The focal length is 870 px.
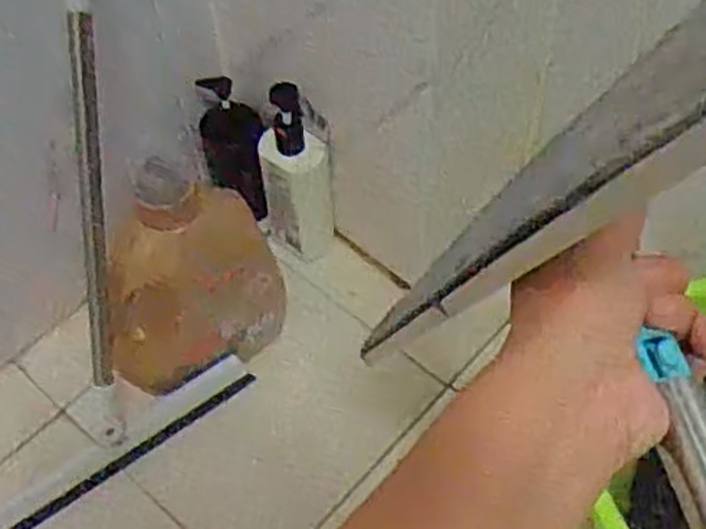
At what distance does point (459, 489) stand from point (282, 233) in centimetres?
71.8

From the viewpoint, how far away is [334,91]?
35.20 inches

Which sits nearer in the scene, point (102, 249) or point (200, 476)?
point (102, 249)

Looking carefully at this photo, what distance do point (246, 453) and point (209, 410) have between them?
7.0cm

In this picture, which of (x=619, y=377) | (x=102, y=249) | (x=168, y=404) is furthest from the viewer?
(x=168, y=404)

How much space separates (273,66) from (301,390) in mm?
356

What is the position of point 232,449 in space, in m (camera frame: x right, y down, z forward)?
(-0.129, 0.197, 0.924)

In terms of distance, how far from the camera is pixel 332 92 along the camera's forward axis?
89.4 cm

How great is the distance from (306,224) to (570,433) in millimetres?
688

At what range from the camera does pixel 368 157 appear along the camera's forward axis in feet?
3.081

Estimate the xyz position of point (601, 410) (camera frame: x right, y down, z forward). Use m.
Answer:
(0.087, 0.051, 0.301)

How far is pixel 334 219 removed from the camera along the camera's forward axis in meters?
0.975

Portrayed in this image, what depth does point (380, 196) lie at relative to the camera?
0.970 metres

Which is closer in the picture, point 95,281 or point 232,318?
point 95,281

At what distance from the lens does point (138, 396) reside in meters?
0.854

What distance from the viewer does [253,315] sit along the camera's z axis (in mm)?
900

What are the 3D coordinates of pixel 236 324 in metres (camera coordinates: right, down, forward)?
(-0.120, 0.061, 0.888)

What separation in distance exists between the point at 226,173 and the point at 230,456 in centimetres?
31.1

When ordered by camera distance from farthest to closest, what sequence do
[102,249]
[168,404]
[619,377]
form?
1. [168,404]
2. [102,249]
3. [619,377]

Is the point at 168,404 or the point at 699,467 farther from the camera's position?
the point at 168,404

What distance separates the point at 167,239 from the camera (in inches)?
31.47

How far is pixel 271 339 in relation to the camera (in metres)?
0.921
